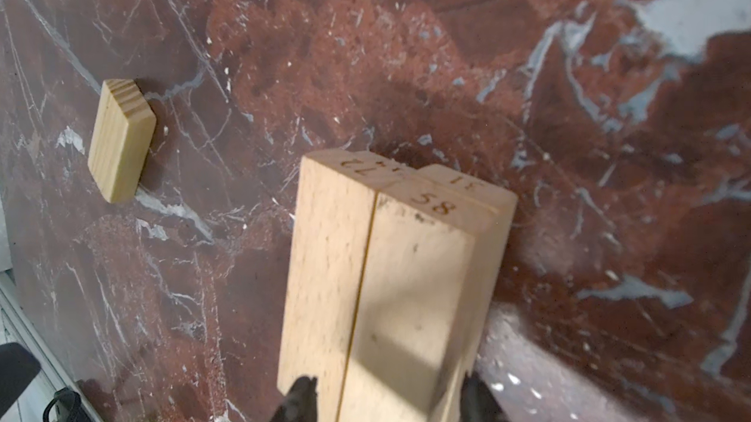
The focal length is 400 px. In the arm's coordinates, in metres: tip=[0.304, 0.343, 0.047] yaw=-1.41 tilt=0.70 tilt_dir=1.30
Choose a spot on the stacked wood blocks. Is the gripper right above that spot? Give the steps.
Stacked wood blocks: at (384, 289)
Going straight down, the gripper lands at: (393, 381)
Offset right in the picture ≈ -0.002 m
Offset up in the picture ≈ 0.023 m
Picture right, in the arm's axes = (cos(yaw), sin(yaw)) = (cos(-1.41), sin(-1.41)) = (0.160, -0.987)
Picture up, in the arm's axes = (-sin(yaw), cos(yaw)) = (0.987, 0.160)
Move = offset right × picture right + offset up × picture up = -0.002 × (0.160, -0.987) + 0.023 × (0.987, 0.160) = (0.022, 0.006) m
Target = tip + move = (0.304, 0.343) + (0.022, 0.006) = (0.326, 0.349) m
Length of the move = √(0.022² + 0.006²) = 0.023 m
Lined up (within 0.02 m)? 0.023 ≥ 0.02, so no
